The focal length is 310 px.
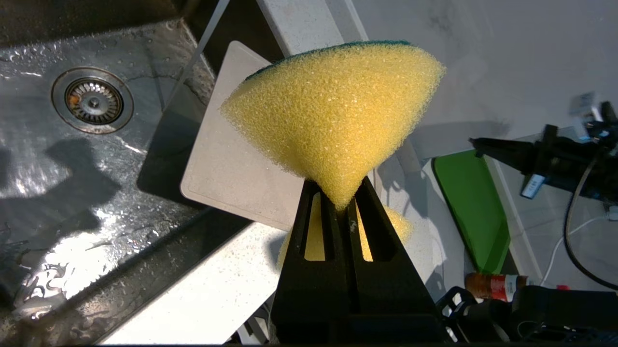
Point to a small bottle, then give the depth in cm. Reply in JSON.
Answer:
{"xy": [492, 286], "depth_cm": 74.7}

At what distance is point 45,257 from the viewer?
45.5 centimetres

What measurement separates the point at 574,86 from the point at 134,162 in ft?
2.438

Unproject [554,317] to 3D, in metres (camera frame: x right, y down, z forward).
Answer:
(0.351, 0.201, 0.451)

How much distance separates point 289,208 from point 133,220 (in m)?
0.280

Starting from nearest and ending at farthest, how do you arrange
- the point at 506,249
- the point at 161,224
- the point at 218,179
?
1. the point at 218,179
2. the point at 161,224
3. the point at 506,249

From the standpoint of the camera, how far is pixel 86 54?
52.7 centimetres

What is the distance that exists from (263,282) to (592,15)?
60.2 cm

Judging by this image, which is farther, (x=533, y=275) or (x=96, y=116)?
(x=533, y=275)

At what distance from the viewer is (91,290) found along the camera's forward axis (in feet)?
1.571

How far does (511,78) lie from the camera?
0.539 m

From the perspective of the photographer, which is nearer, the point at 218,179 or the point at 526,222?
the point at 218,179

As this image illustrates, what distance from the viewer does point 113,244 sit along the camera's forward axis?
51.2 centimetres

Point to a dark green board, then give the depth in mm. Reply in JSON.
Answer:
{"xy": [475, 207], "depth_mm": 901}

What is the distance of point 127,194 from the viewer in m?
0.540

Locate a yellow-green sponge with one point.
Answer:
(333, 111)

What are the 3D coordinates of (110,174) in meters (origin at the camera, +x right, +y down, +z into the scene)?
(-0.341, -0.007, 0.529)

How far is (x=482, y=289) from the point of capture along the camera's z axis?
75.9 centimetres

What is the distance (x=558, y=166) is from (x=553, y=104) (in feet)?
0.544

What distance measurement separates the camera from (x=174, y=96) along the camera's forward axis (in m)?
0.619
